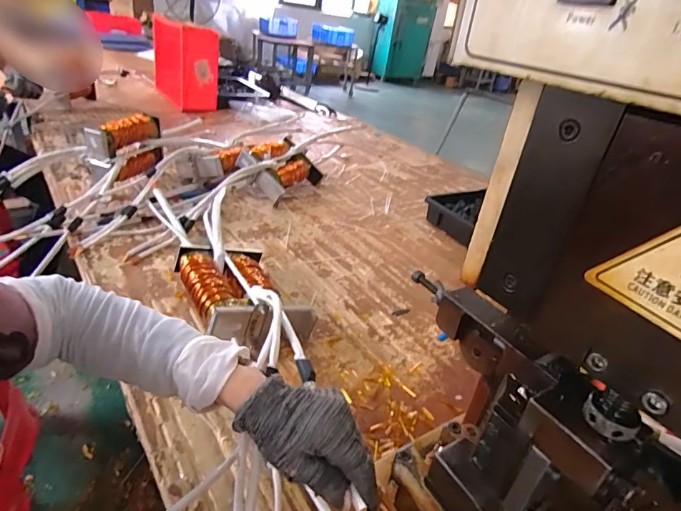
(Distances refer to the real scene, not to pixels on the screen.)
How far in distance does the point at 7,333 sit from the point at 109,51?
2585mm

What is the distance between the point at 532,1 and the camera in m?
0.21

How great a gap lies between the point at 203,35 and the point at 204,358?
1521 millimetres

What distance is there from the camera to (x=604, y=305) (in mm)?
233

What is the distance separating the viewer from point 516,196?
0.27 meters

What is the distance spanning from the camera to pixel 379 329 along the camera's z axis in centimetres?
70.1

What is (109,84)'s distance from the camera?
1799 millimetres

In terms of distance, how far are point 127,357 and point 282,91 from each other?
1940 mm

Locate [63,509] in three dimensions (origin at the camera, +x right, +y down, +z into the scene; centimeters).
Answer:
(-68.2, 62.4, 104.1)

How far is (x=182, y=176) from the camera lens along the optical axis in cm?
106.0

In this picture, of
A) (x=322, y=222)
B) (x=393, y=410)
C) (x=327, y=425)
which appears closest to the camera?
(x=327, y=425)

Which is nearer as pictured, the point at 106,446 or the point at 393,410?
the point at 393,410

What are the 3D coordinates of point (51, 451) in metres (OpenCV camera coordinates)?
(-0.792, 0.537, 1.158)

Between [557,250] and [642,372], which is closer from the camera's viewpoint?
[642,372]

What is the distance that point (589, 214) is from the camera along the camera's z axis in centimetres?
23.2

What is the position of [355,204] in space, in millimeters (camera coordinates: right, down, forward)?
(41, -136, 1124)

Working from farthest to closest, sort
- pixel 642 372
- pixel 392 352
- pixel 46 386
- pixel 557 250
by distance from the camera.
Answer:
pixel 46 386 > pixel 392 352 > pixel 557 250 > pixel 642 372

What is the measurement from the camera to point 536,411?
10.76 inches

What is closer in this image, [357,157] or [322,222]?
[322,222]

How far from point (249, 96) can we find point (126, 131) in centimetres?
87.4

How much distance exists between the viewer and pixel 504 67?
0.23 m

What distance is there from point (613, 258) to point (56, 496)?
134.3 centimetres

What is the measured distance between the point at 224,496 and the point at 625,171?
0.45 meters
